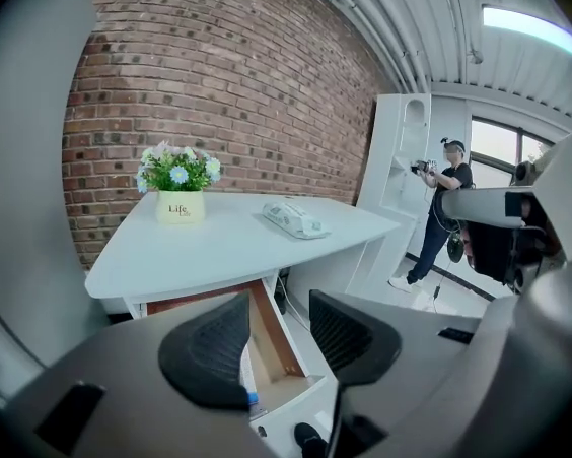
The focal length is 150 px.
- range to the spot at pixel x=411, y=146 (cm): 109.6
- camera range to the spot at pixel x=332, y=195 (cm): 134.0
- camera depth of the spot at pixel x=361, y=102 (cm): 110.9
